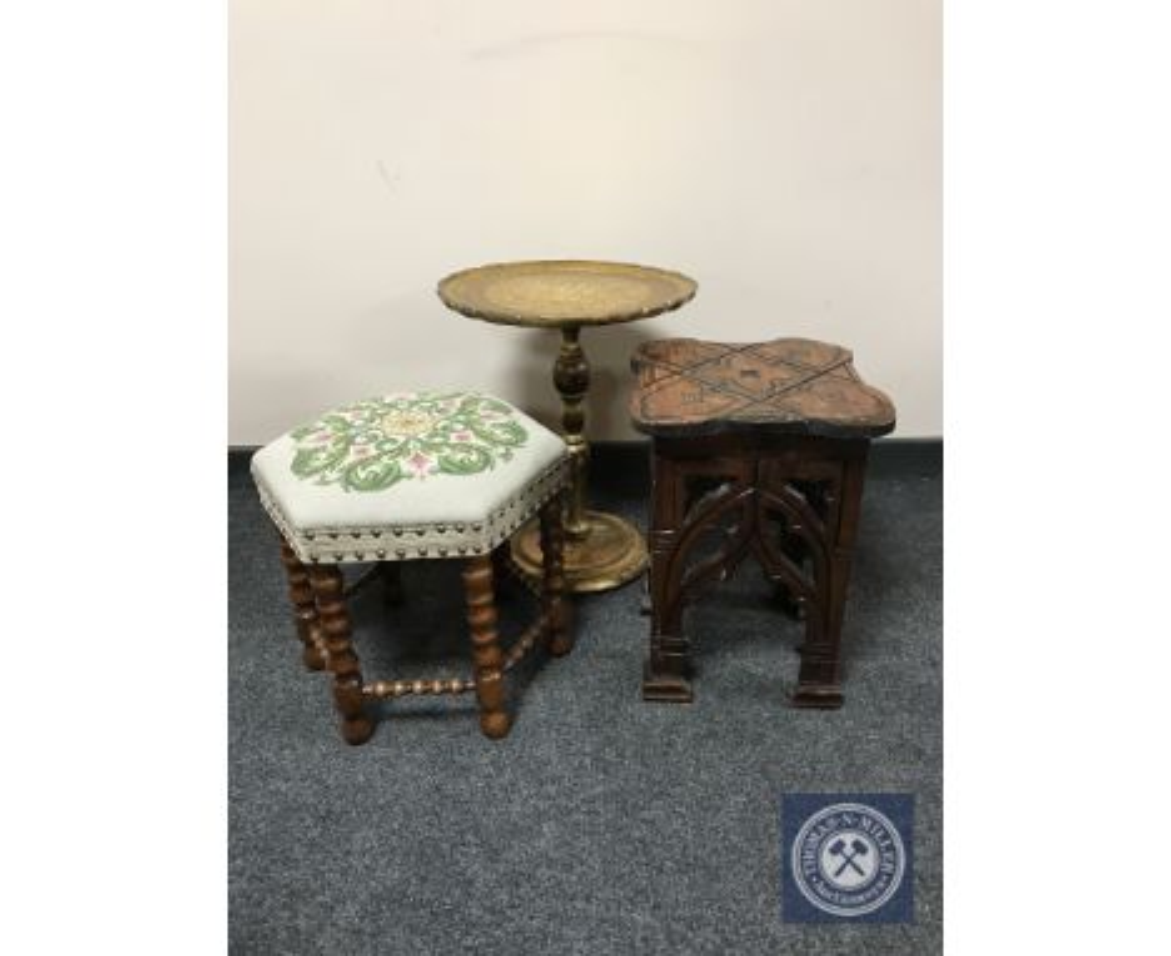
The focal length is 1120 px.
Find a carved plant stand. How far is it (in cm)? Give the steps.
Position in the image: (754, 489)
Edge pixels: (756, 344), (794, 701)
Apparent size = sqrt((794 - 756)**2 + (701 - 344)**2) = 359 px
True size ~ 48.0 cm
Distance = focal length * true size / apparent size = 1120 * 48.0 / 359 = 149.7 cm
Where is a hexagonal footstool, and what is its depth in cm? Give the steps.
Position in the image: (414, 516)
Edge pixels: (401, 394), (431, 691)
Apparent size = sqrt((431 - 401)**2 + (691 - 394)**2) = 299 px
True size ~ 38.7 cm
Distance = focal length * true size / apparent size = 1120 * 38.7 / 299 = 145.0 cm
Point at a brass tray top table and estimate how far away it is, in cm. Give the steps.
Position in the image: (571, 376)
Edge pixels: (559, 261), (596, 589)
Apparent size = sqrt((596 - 559)**2 + (589 - 261)**2) = 330 px
True size ~ 51.9 cm
Distance = focal length * true size / apparent size = 1120 * 51.9 / 330 = 176.1 cm
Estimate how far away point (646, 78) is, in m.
1.827
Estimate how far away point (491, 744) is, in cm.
155.2
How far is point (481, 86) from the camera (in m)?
1.832
